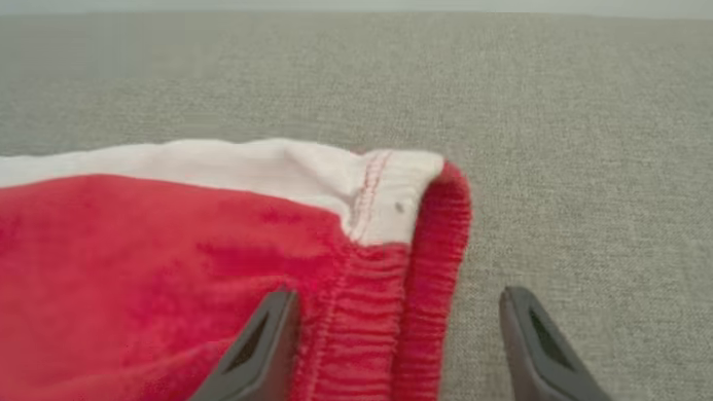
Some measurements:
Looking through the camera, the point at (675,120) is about 0.20m away.
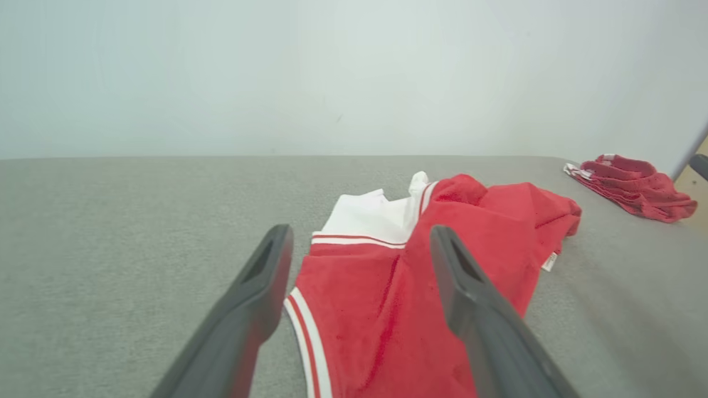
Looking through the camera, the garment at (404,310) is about 0.24m away.
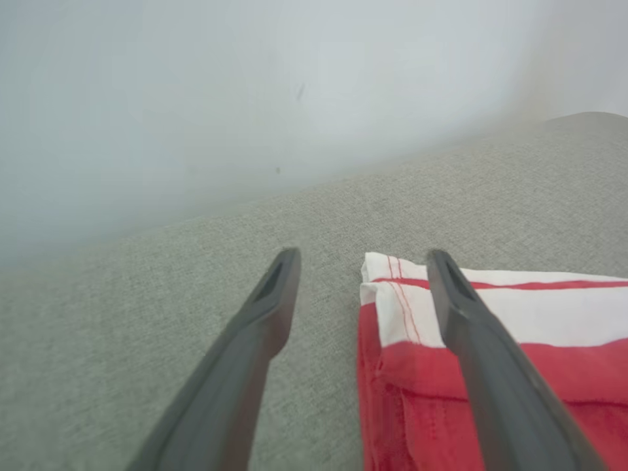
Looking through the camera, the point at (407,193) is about 0.24m away.
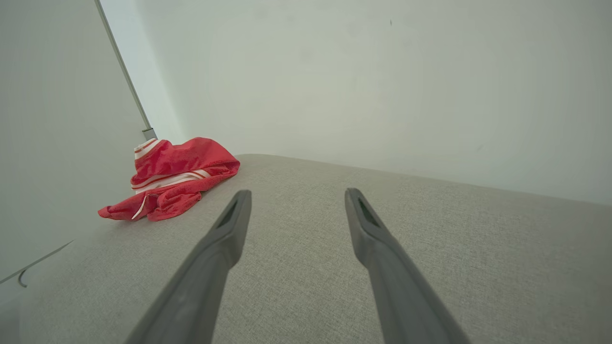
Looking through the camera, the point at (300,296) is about 0.21m away.
